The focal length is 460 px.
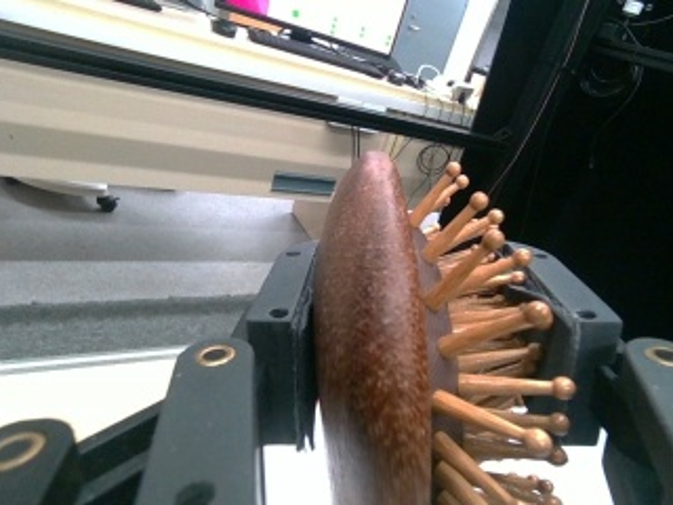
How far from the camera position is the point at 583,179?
1.349 m

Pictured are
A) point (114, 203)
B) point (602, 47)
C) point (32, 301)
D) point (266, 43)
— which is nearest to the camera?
point (602, 47)

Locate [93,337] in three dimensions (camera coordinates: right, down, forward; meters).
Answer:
(-0.613, 0.216, 1.188)

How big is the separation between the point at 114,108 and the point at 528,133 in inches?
42.81

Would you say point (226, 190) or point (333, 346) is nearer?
point (333, 346)

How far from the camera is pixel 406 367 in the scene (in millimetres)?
68

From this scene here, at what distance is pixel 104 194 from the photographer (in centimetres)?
169.5

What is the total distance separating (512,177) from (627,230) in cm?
35.1

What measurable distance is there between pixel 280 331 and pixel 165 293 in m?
1.427

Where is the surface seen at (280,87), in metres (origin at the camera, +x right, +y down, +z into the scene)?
(-0.151, -0.454, 1.259)

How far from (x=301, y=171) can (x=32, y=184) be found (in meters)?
0.949

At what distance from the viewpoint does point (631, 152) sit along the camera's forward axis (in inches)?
47.50

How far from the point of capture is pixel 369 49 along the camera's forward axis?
1.617m

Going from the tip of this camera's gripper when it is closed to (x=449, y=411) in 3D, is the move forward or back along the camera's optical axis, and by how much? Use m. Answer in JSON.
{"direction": "back", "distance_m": 0.034}

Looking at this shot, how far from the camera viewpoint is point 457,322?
94 mm

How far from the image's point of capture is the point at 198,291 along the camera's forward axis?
146.7 centimetres

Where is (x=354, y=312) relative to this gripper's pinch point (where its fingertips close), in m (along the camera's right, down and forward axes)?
(-0.015, 0.003, -0.037)

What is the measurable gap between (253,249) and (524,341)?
1727 mm

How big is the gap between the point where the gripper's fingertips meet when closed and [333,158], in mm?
1388

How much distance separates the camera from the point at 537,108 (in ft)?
4.018

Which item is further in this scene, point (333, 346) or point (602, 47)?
point (602, 47)

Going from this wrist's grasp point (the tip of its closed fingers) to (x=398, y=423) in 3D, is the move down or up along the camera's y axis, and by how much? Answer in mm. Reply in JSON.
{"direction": "down", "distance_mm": 18}

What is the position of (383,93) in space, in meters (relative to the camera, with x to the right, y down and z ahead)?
(0.145, -0.483, 1.376)

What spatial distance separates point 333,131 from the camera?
1.407 m

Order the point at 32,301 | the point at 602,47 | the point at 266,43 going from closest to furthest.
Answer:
the point at 602,47 < the point at 32,301 < the point at 266,43

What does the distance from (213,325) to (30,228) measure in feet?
2.268

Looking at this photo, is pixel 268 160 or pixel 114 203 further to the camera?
pixel 114 203
